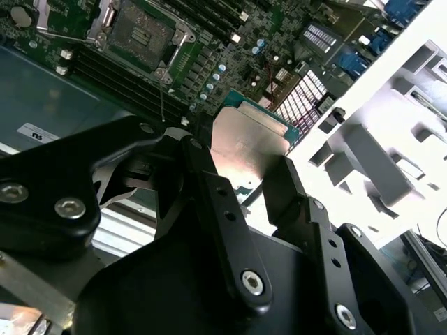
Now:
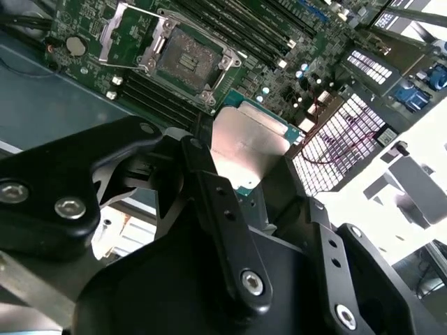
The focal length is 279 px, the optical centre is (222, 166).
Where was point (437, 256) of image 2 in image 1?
[424, 255]
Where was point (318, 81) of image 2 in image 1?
[276, 58]
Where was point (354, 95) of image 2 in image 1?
[309, 71]
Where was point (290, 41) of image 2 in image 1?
[242, 13]
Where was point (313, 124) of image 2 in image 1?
[269, 102]
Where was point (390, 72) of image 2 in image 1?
[335, 39]
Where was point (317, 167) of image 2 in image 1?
hidden
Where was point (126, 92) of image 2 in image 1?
[78, 68]
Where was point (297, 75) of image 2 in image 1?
[254, 52]
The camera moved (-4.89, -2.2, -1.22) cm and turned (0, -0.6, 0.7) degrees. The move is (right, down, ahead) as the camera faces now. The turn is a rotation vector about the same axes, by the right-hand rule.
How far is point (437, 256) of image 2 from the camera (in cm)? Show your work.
Same point in image 1: (424, 255)
Lens distortion: small
Without the rotation = (424, 255) rotated by (0, 0.6, -0.7) degrees = (430, 253)
Disparity in x = 430 - 437 = -7 px, too small to triangulate
Estimated depth ≈ 125.2 cm
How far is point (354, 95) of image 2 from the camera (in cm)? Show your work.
Same point in image 1: (309, 71)
Lens distortion: small
Without the rotation = (309, 71) rotated by (0, 0.6, -0.7) degrees = (311, 70)
Disparity in x = 311 - 354 = -43 px
Pixels from centre = 311 - 222 = 89 px
Depth = (focal length × move right - pixels from centre × move ahead) / disparity = (279 × (-4.89) - 89 × (-1.22)) / (-43) = (-1364.31 - (-108.58)) / (-43) = -1255.73 / (-43) = 29.2 cm
